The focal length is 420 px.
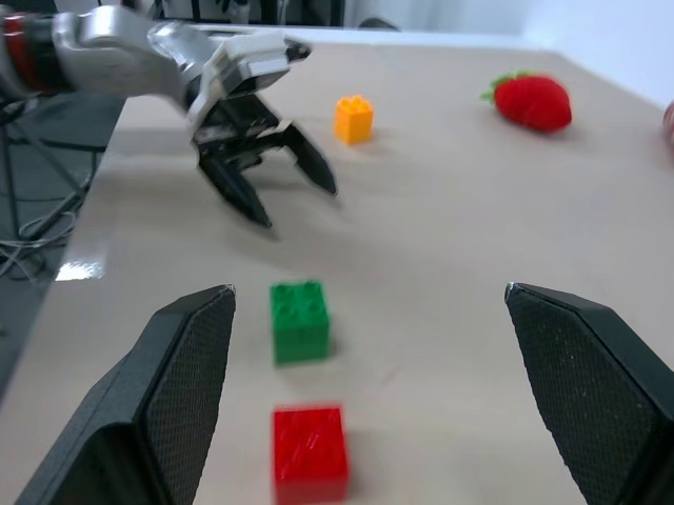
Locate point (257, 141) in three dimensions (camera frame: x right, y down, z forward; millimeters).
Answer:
(-63, -94, 354)

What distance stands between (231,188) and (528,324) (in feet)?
0.860

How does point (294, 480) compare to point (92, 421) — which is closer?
point (92, 421)

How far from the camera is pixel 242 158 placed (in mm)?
354

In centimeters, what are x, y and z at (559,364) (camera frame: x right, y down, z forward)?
(4.4, 2.1, 7.9)

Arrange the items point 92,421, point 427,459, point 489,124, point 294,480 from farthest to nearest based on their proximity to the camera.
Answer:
point 489,124, point 427,459, point 294,480, point 92,421

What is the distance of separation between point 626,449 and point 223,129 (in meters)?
0.318

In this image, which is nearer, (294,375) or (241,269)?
(294,375)

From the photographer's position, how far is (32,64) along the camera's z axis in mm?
313

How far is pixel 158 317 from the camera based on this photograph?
2.97 inches

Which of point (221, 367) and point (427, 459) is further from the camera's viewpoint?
point (427, 459)

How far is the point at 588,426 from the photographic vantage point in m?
0.071

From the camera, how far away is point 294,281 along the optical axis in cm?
28.5

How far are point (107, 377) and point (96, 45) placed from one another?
0.333 metres

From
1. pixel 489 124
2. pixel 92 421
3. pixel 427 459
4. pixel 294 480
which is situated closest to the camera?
pixel 92 421

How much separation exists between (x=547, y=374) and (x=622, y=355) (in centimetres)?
2.0

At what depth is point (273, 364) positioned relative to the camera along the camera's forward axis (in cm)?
23.7

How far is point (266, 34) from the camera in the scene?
27.2cm

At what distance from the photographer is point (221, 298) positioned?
0.089 m

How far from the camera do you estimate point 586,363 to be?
72mm

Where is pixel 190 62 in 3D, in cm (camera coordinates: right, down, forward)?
(-11.0, -14.8, 32.3)

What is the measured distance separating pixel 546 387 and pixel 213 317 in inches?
2.72
